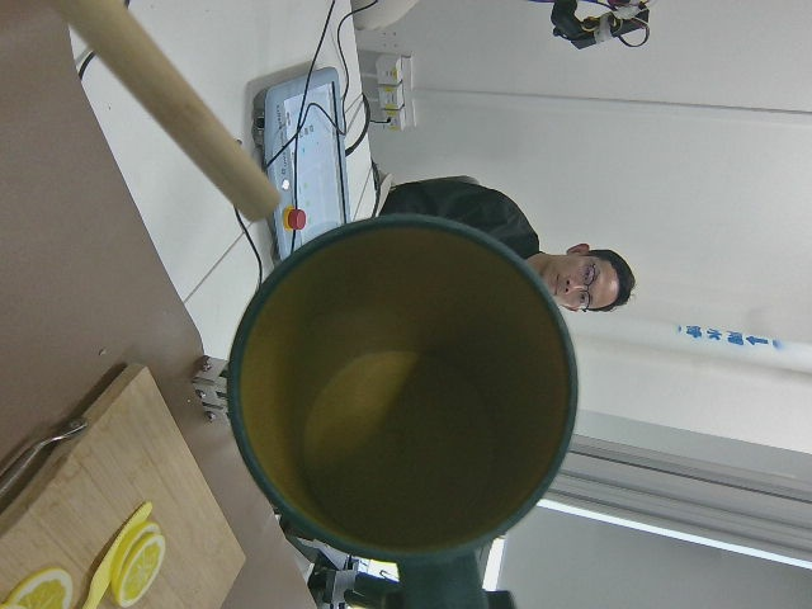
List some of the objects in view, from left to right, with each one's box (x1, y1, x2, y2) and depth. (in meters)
- wooden cutting board: [0, 365, 245, 609]; 0.466 m
- metal handle: [0, 417, 89, 500]; 0.376 m
- wooden rod: [51, 0, 279, 221]; 0.100 m
- lemon slice: [110, 521, 160, 582]; 0.466 m
- lemon slice: [112, 533, 165, 608]; 0.480 m

